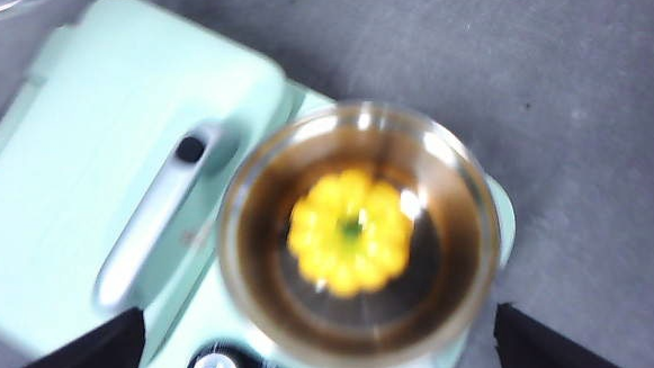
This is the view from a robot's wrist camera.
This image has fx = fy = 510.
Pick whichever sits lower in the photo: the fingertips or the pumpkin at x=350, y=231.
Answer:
The fingertips
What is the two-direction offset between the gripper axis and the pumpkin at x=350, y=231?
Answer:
0.018 metres to the right, 0.056 metres down
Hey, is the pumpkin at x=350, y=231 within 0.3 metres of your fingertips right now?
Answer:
Yes
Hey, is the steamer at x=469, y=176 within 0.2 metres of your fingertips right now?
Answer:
Yes
